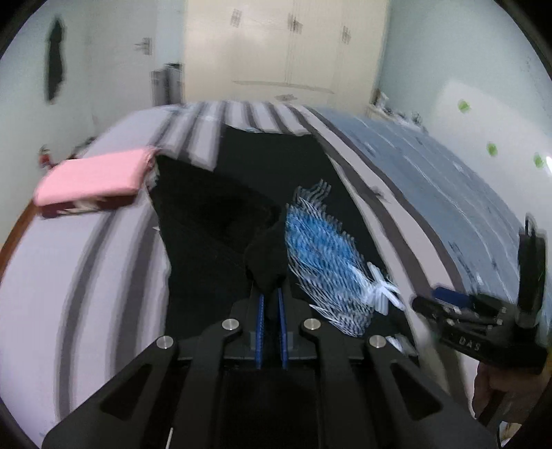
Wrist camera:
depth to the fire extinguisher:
no fire extinguisher in view
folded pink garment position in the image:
(x=93, y=176)
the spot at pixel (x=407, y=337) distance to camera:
19 centimetres
